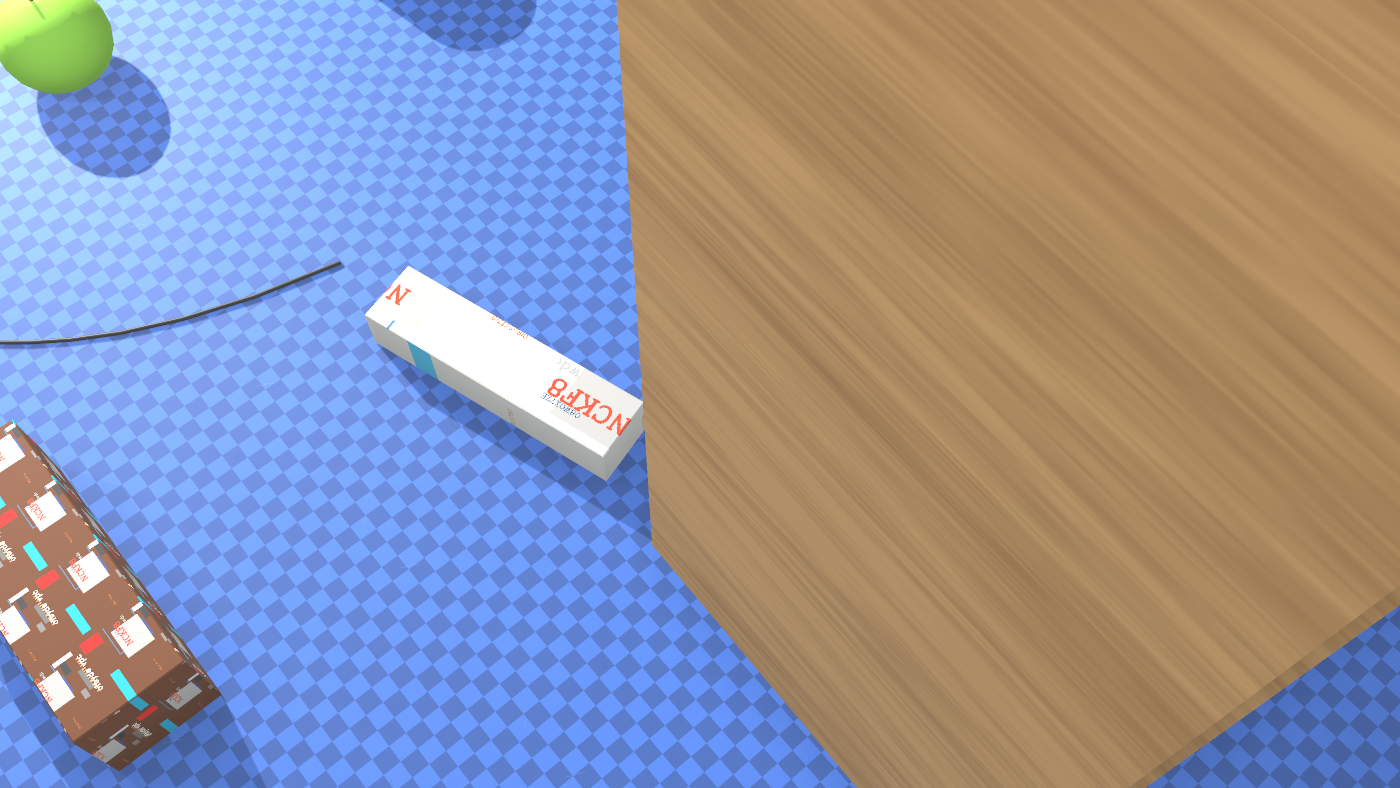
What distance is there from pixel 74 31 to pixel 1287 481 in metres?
0.94

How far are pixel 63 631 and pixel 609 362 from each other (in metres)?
0.37

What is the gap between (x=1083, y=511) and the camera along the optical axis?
1.273ft

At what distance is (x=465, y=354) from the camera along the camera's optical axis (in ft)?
2.92

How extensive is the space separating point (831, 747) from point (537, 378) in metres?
0.30

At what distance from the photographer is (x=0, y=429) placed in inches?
32.59

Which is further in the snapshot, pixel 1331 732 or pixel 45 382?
pixel 45 382

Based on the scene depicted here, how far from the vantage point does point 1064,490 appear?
0.39 m

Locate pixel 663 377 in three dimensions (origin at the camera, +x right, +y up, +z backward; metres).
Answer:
(-0.017, 0.008, -0.642)

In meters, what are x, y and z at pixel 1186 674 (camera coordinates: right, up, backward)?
(0.141, -0.081, -0.394)

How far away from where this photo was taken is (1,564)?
787 millimetres

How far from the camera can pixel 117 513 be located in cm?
87.7

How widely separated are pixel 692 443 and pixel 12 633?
41.4cm

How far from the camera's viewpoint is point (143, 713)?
0.77m

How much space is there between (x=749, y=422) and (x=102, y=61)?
69.1cm

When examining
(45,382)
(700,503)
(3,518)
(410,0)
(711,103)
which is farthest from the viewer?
(410,0)

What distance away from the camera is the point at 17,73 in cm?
99.5

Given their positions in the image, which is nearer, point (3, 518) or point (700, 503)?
point (700, 503)

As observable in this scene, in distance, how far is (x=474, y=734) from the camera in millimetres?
812

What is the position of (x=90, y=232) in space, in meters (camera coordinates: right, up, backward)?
(-0.440, 0.117, -0.980)

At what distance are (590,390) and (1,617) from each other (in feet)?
1.21

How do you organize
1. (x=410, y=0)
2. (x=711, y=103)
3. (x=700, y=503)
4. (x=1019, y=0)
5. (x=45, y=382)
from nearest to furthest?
1. (x=1019, y=0)
2. (x=711, y=103)
3. (x=700, y=503)
4. (x=45, y=382)
5. (x=410, y=0)

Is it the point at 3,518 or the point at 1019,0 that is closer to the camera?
the point at 1019,0
